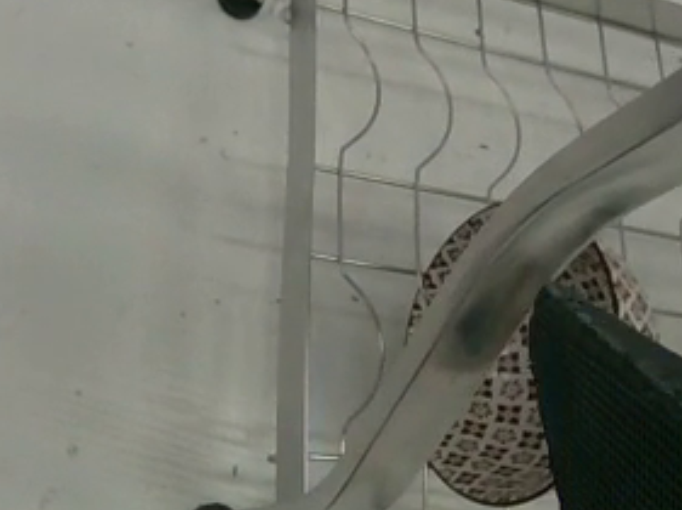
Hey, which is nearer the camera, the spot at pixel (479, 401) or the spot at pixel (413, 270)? spot at pixel (479, 401)
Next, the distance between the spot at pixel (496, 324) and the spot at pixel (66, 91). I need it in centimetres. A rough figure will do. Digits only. 28
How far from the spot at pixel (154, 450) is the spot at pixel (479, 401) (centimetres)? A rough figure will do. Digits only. 14
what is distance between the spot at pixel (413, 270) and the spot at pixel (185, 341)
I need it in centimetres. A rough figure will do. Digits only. 12
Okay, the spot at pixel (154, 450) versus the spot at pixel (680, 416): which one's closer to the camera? spot at pixel (680, 416)
